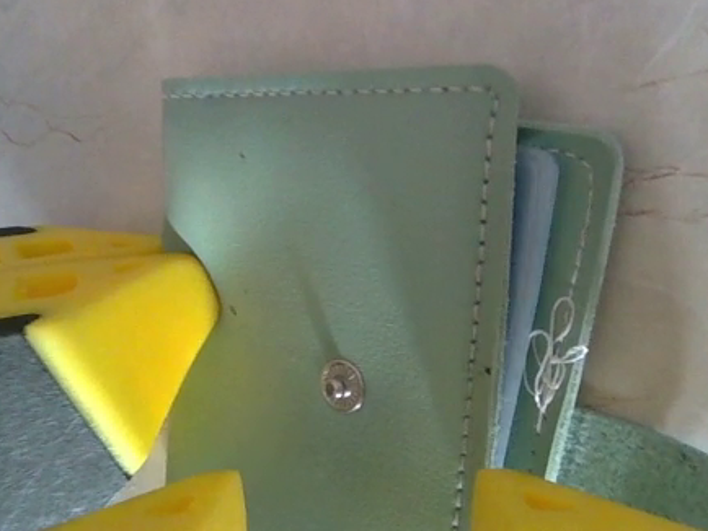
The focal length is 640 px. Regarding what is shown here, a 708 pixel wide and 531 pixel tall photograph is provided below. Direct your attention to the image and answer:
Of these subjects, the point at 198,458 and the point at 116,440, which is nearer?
the point at 116,440

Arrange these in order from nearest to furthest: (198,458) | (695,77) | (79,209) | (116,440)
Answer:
(695,77) < (116,440) < (198,458) < (79,209)

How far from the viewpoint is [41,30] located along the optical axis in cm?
15.4

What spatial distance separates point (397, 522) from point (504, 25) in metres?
0.08

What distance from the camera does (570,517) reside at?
74 mm

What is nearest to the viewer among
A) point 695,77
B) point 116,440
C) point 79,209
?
point 695,77

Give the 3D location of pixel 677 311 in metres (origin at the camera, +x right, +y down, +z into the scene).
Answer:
(0.046, 0.007, 0.091)

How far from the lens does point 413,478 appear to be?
3.93 inches

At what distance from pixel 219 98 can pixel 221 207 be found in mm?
20

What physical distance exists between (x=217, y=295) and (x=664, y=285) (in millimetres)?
78

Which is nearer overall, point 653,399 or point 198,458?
point 653,399

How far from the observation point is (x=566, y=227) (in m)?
0.09

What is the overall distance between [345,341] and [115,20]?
9.1 cm

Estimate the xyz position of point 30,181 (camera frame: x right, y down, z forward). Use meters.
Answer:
(-0.085, -0.022, 0.166)

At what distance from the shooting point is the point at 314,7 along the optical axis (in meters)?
0.11

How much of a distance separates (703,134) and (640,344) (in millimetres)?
31

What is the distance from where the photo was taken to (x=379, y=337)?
101 mm

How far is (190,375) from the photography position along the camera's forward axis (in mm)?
130

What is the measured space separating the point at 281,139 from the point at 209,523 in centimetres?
6.1

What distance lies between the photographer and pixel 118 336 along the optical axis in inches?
4.19

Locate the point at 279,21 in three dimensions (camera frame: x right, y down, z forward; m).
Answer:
(-0.014, -0.045, 0.118)

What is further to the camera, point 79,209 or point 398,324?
point 79,209

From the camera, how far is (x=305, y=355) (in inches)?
4.40
